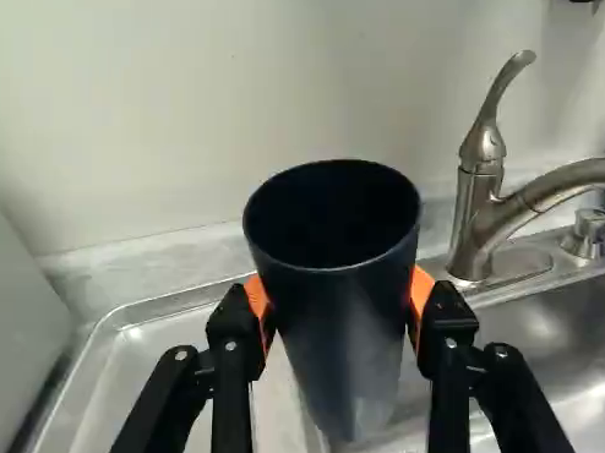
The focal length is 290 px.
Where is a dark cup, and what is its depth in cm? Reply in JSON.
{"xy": [331, 228], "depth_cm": 18.6}
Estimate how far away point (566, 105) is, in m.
0.444
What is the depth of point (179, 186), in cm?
36.2
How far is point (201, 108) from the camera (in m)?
0.329
